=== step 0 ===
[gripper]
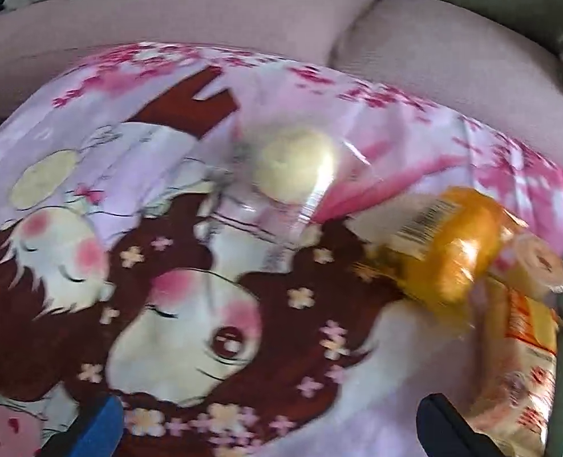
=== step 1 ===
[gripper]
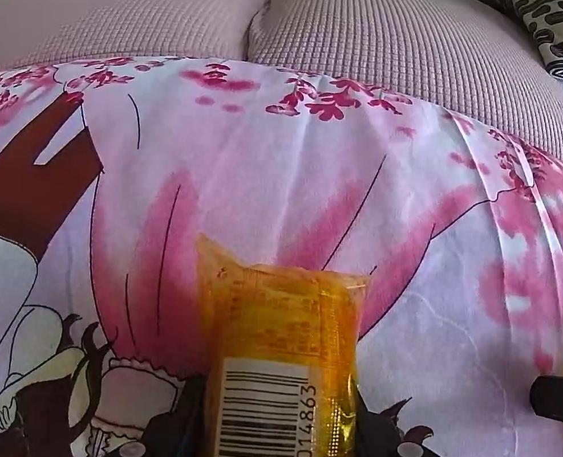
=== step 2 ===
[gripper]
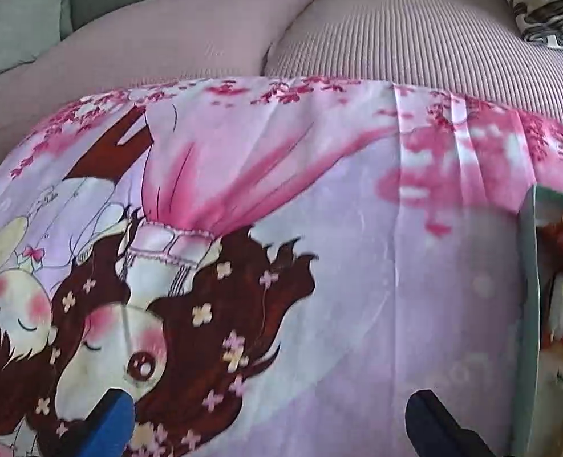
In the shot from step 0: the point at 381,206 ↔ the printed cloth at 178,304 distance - 6 inches
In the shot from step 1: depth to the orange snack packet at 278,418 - 3 inches
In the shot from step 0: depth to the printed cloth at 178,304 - 7 inches
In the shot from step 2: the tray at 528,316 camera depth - 6 inches
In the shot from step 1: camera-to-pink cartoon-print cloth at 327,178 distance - 7 inches
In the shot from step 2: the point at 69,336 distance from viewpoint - 8 inches
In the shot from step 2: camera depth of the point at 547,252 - 7 inches
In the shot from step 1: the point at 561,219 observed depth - 7 inches
